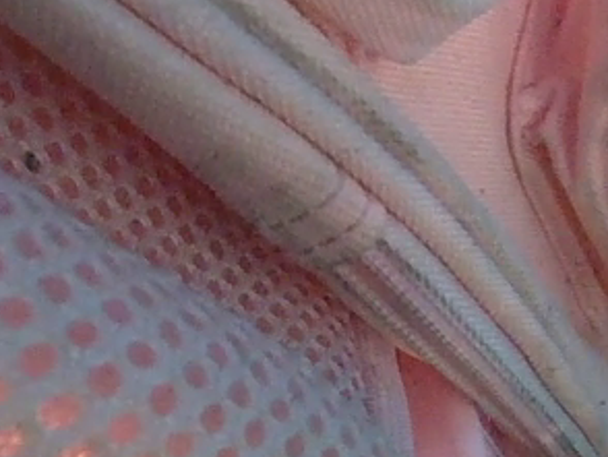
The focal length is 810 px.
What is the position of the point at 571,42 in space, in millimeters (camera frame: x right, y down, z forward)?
(36, -25, 108)

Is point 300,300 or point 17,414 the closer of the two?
point 17,414

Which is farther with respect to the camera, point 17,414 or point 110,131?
point 110,131

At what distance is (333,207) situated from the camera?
0.232ft

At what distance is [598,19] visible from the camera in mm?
106

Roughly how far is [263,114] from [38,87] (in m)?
0.02

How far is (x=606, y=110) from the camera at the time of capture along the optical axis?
10.4 cm

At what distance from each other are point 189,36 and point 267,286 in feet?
0.08

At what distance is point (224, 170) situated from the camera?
68 millimetres

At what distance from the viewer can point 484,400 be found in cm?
9.2

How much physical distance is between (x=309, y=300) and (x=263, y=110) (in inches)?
0.75

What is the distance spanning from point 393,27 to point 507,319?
3.4cm

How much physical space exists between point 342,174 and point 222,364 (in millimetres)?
23

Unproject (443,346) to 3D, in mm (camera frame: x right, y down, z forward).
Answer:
(15, 12, 83)

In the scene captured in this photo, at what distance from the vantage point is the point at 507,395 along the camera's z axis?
9.1 cm

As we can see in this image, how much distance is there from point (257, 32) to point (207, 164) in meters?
0.01

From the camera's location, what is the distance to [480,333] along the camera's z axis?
0.09 metres

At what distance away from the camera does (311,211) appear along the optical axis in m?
0.07

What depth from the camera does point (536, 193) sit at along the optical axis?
110 mm

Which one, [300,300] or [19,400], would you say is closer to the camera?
[19,400]

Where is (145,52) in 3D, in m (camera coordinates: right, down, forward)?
(-0.012, -0.013, 0.061)
